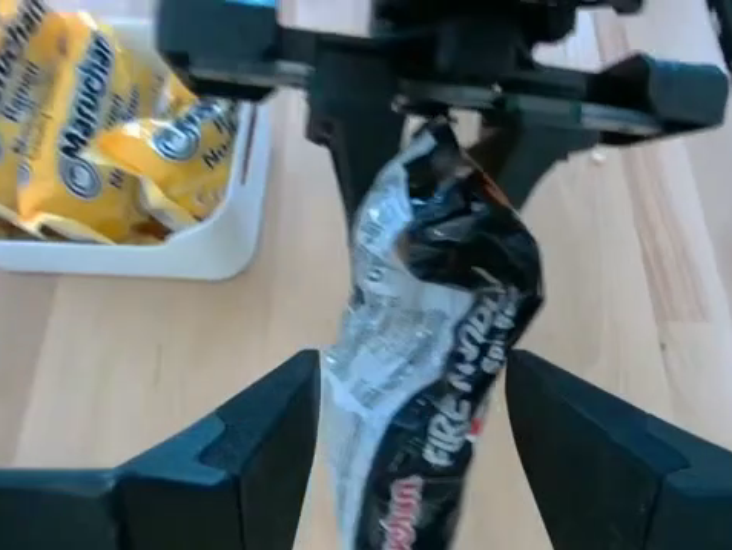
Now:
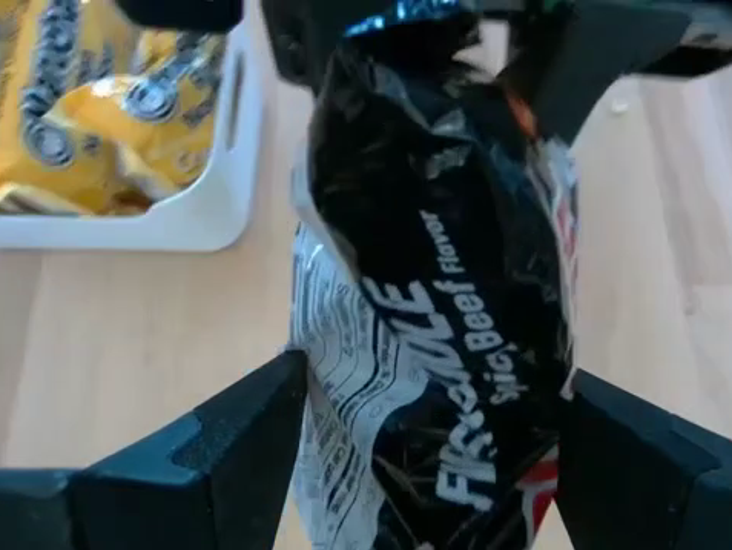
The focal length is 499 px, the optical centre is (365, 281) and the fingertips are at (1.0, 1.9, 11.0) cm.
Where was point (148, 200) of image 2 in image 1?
[164, 231]
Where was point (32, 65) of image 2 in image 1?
[70, 107]
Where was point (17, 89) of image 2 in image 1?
[55, 128]
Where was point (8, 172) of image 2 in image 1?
[42, 203]
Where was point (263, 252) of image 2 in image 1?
[267, 282]
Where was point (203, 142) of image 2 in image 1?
[220, 180]
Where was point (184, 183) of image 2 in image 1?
[201, 217]
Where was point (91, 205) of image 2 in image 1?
[111, 234]
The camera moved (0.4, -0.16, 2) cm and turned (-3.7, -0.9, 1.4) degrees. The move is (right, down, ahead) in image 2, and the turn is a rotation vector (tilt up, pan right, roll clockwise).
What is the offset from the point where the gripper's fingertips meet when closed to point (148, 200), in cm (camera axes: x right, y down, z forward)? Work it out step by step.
Same point in image 1: (164, 231)
Lens distortion: small
Corrected for the turn = (164, 231) rotated by (3.7, 0.9, -1.4) degrees = (170, 203)
Parallax in x = 170 - 148 = 22 px
Pixels from centre = 170 - 365 = -195 px
Depth = (focal length * move right - pixels from centre * move ahead) / parallax = (499 * 0.4 - (-195) * 2) / 22 = (199.6 - (-390)) / 22 = 589.6 / 22 = 26.8 cm
Right of the camera: about -11.8 cm
Down from the camera: about -4.4 cm
From the fingertips = (right, down, depth) - fingertips = (-11.8, -4.4, 26.8) - (1.0, 1.9, 11.0) = (-12.8, -6.3, 15.8) cm
Between the fingers? no
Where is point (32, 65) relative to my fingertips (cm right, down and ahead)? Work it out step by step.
Same point in image 1: (70, 107)
Lens distortion: small
Corrected for the turn = (70, 107) rotated by (3.7, 0.9, -1.4) degrees = (69, 79)
Parallax in x = 69 - 32 = 37 px
Pixels from centre = 69 - 365 = -296 px
Depth = (focal length * move right - pixels from centre * move ahead) / parallax = (499 * 0.4 - (-296) * 2) / 37 = (199.6 - (-592)) / 37 = 791.6 / 37 = 21.4 cm
Right of the camera: about -14.5 cm
Down from the camera: about -9.4 cm
From the fingertips = (right, down, depth) - fingertips = (-14.5, -9.4, 21.4) - (1.0, 1.9, 11.0) = (-15.5, -11.3, 10.4) cm
Between the fingers? no
